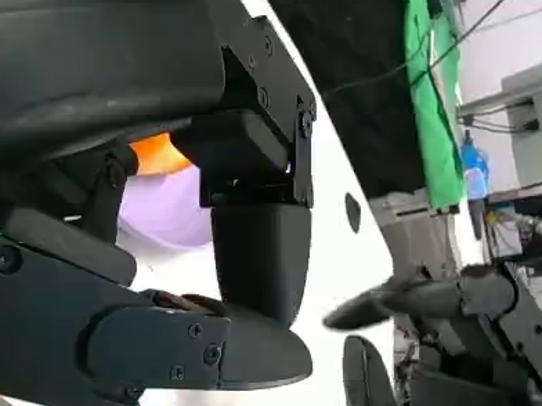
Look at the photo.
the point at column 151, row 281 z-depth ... 32 cm
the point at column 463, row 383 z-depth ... 22 cm
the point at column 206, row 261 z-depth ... 38 cm
